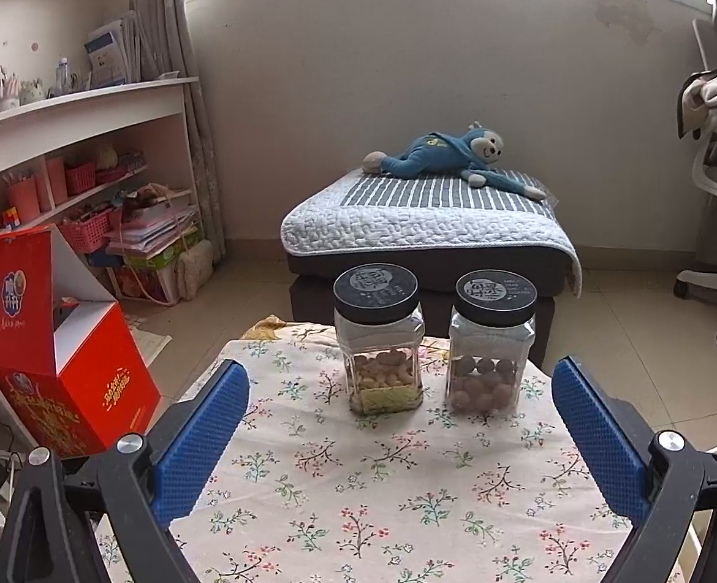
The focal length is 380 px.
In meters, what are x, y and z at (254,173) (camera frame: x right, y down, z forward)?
(-0.391, -0.421, 1.305)

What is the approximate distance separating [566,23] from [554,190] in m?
0.578

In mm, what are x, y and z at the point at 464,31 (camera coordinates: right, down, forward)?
(306, -792, 924)

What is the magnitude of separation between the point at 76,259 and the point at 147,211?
1.728 ft

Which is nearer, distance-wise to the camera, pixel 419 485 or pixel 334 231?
pixel 419 485

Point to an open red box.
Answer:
(62, 350)

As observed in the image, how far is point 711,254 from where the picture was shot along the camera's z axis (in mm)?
991

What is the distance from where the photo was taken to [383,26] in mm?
967

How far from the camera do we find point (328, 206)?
77.7 centimetres

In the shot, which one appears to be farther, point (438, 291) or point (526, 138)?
point (526, 138)

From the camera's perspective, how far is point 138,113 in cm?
89.2

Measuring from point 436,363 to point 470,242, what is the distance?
0.768 feet

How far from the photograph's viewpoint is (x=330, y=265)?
73.2 cm

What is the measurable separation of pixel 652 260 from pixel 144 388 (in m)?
1.702

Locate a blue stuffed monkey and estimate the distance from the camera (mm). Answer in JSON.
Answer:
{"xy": [451, 154], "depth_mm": 884}

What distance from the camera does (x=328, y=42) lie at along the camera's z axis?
1023mm

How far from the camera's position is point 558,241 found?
0.594m

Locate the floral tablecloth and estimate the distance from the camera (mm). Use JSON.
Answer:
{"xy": [377, 503], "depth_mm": 348}

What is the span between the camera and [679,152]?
91.5cm

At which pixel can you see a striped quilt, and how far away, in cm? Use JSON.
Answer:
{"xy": [426, 215], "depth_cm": 68.8}

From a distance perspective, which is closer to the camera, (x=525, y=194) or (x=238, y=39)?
(x=525, y=194)
